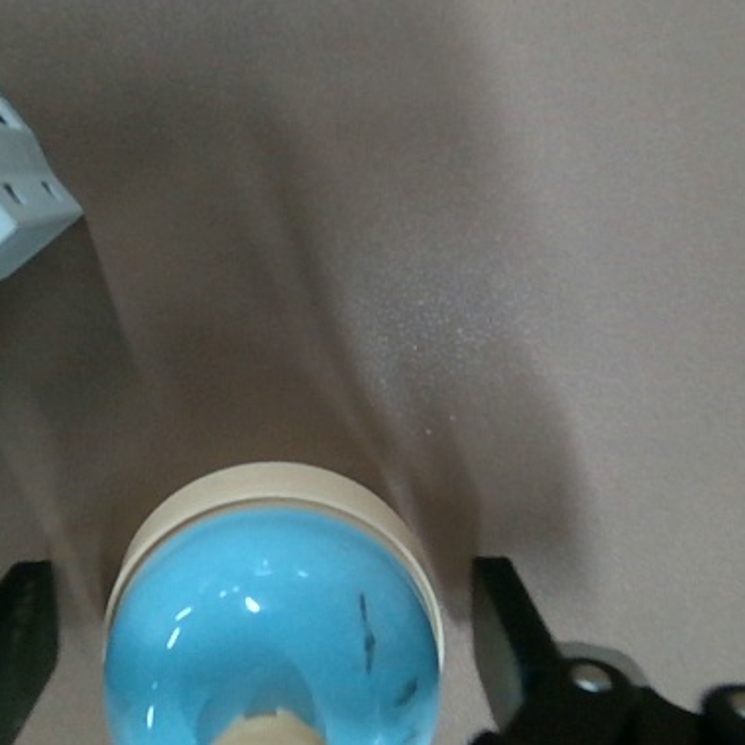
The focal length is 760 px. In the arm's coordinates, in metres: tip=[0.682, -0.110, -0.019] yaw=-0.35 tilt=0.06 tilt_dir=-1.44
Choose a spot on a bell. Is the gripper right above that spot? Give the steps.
Bell: pixel (270, 631)
Spot straight below the gripper: (263, 576)
Error right in the image ≈ 0.003 m
Error up in the image ≈ 0.016 m, ignoring height (the point only appears below the landing spot because of the viewpoint)
Image right, in the arm's axes = (cos(yaw), sin(yaw)) = (cos(-0.35), sin(-0.35)) = (0.939, -0.343)
Image up, in the arm's axes = (-sin(yaw), cos(yaw)) = (0.343, 0.939)
Move = error right × image right + error up × image up = 0.003 × (0.939, -0.343) + 0.016 × (0.343, 0.939) = (0.008, 0.014) m
Target = tip + move = (0.682, -0.110) + (0.008, 0.014) = (0.690, -0.096) m
Length of the move = √(0.008² + 0.014²) = 0.016 m
Lined up (within 0.02 m)? 0.016 < 0.02, so yes
